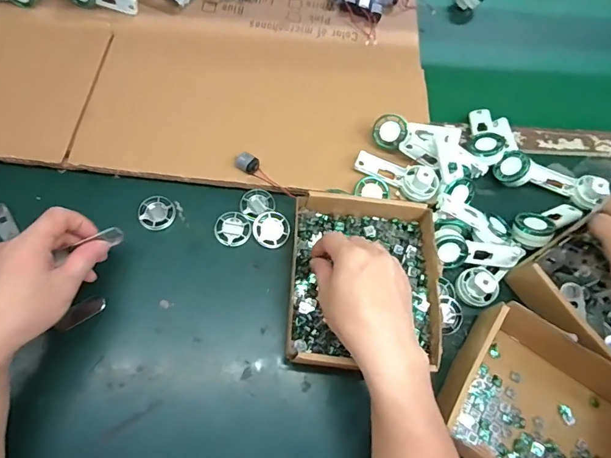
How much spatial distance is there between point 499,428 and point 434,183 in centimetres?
25.4

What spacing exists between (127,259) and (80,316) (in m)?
0.07

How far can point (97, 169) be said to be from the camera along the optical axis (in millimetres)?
458

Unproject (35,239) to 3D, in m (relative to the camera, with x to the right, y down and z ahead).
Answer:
(-0.220, 0.008, 0.323)

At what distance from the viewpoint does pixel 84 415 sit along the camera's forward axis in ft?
1.21

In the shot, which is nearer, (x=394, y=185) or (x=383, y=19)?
(x=394, y=185)

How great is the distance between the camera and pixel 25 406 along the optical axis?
35.9 cm

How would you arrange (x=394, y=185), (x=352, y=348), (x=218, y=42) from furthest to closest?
1. (x=218, y=42)
2. (x=394, y=185)
3. (x=352, y=348)

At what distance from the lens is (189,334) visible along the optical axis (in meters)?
0.42

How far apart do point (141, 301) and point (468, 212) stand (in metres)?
0.36

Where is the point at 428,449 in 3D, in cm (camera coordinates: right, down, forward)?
(8.8, 16.0, 31.2)

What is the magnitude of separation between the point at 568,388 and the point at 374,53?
1.497 ft

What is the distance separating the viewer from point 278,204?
0.48 meters

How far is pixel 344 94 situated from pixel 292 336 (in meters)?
0.34

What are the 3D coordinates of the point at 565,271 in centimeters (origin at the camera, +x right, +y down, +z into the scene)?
(27.4, 4.5, 46.6)

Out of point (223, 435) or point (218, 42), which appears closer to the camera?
point (223, 435)

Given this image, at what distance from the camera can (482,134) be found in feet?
1.74

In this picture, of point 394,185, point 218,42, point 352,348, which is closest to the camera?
point 352,348

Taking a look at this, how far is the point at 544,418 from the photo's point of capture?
426 mm

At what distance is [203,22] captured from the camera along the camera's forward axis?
1.889 ft

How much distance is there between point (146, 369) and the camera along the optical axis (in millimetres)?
396

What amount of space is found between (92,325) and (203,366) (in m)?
0.12

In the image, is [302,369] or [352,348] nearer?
[352,348]
